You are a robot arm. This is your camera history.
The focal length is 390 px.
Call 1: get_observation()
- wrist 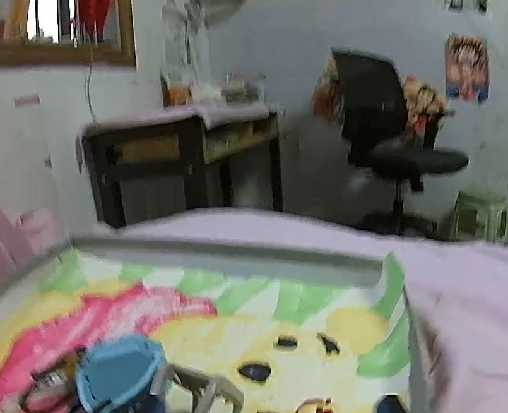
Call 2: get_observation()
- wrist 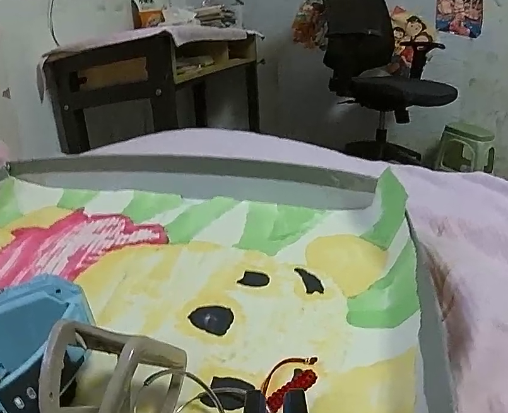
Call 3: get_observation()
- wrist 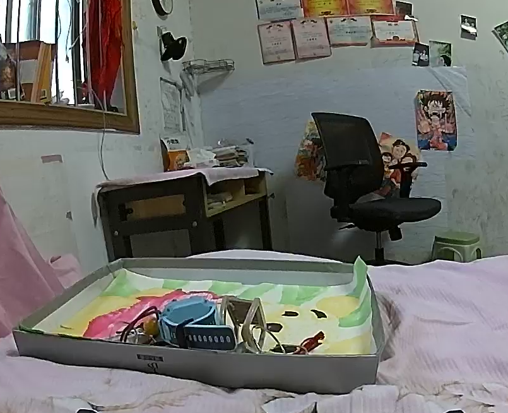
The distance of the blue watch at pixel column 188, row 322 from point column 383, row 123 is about 2.148 m.
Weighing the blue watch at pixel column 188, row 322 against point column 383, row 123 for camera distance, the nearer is the blue watch at pixel column 188, row 322.
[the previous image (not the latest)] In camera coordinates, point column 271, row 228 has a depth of 0.272 m.
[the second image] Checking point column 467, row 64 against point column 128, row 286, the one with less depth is point column 128, row 286.
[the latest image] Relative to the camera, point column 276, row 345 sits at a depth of 0.345 m.
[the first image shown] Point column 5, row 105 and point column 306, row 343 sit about 0.939 m from each other.
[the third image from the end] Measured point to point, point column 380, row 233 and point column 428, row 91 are 0.836 m apart.
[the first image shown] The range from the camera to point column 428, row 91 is 1.896 m.
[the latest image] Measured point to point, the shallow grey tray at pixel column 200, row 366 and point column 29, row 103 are 1.043 m apart.
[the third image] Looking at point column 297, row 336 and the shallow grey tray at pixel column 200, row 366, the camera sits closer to the shallow grey tray at pixel column 200, row 366.
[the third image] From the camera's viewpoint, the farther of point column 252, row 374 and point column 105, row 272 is point column 105, row 272.
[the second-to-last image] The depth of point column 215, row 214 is 0.286 m.
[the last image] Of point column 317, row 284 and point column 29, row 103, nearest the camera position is point column 317, row 284.
